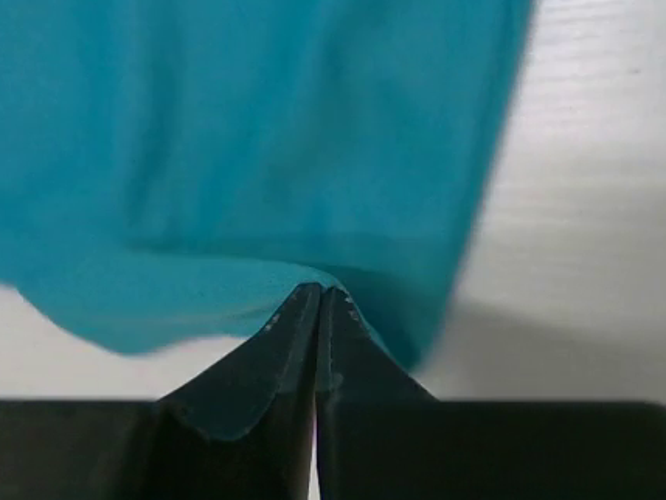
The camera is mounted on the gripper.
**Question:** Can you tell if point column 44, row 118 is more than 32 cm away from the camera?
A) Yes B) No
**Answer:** B) No

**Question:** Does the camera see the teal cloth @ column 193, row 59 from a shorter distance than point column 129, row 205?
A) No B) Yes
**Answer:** B) Yes

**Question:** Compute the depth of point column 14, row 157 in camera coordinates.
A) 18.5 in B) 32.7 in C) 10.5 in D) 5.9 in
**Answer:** C) 10.5 in

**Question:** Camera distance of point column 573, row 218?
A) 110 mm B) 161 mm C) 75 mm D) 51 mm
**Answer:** B) 161 mm

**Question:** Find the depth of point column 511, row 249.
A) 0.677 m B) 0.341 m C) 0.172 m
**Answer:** C) 0.172 m

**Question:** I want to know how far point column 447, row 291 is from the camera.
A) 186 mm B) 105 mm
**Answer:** A) 186 mm

